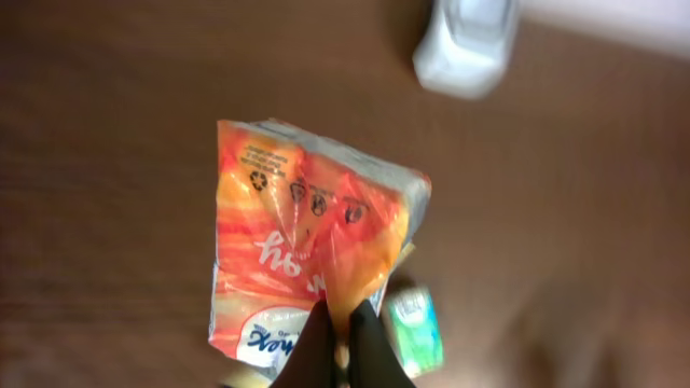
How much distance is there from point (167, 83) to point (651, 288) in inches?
26.03

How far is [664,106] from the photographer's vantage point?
0.54m

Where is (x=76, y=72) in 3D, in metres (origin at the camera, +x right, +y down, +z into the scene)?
(-0.265, -0.120, 0.340)

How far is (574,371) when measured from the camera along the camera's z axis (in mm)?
425

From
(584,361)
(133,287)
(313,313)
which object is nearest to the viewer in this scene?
(313,313)

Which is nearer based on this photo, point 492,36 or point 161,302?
point 161,302

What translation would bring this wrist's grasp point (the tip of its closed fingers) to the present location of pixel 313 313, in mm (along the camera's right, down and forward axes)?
(-7, -5, -9)

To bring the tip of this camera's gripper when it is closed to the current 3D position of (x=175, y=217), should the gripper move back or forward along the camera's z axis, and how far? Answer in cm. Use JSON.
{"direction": "forward", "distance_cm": 24.7}

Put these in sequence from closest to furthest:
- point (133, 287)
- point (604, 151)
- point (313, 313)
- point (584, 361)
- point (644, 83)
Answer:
point (313, 313)
point (133, 287)
point (584, 361)
point (604, 151)
point (644, 83)

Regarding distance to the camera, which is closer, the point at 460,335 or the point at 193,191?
the point at 193,191

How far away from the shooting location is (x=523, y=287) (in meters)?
0.42

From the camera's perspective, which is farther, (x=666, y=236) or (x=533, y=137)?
(x=666, y=236)

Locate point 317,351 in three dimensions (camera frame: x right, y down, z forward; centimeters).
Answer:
(-0.6, 3.0, 6.8)

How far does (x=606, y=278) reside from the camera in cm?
45.8

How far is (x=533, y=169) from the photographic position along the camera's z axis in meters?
0.46

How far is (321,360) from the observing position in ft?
0.21

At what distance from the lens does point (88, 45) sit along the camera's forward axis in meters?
0.35

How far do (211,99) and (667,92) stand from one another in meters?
0.67

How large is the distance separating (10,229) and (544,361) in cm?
57.4

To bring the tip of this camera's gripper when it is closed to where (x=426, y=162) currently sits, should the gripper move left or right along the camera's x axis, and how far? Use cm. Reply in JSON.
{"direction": "right", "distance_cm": 9.6}

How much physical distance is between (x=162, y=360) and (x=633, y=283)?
0.58m

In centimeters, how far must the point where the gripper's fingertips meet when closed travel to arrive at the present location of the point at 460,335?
35.2

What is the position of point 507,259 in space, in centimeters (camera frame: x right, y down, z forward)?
(19.6, 7.9, 42.6)

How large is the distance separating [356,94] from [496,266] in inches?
10.47

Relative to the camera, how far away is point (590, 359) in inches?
17.05

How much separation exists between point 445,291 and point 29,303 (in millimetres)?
402

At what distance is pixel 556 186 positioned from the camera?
462 millimetres
